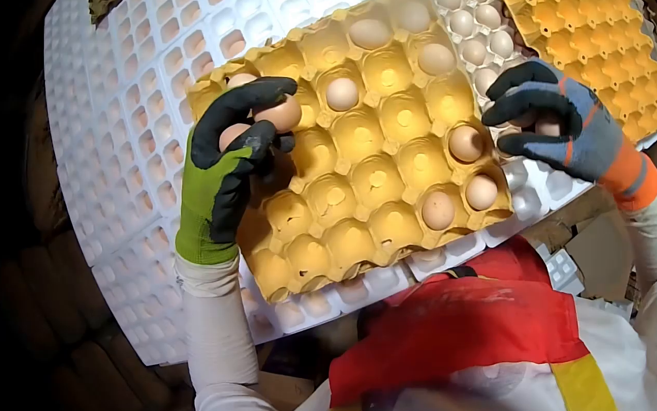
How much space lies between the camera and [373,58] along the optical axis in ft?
1.006

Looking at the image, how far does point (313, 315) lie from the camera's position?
544 mm

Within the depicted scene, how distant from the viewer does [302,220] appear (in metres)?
0.365

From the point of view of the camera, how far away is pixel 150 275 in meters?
0.610

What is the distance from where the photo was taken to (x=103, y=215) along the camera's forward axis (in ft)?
2.055

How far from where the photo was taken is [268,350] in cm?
140.0

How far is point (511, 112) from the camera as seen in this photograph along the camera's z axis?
0.206 meters

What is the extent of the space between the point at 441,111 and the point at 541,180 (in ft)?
0.823

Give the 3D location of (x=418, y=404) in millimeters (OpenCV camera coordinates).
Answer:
(54, 137, 178)

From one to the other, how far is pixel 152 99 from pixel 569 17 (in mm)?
767

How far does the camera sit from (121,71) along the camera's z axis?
0.550 metres

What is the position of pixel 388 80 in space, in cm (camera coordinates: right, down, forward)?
(6.2, -13.5, 31.9)

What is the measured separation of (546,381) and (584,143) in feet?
0.578

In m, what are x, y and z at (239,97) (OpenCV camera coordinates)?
(-0.068, -0.077, 0.218)

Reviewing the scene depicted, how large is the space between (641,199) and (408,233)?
236mm

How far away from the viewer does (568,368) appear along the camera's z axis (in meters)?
0.146
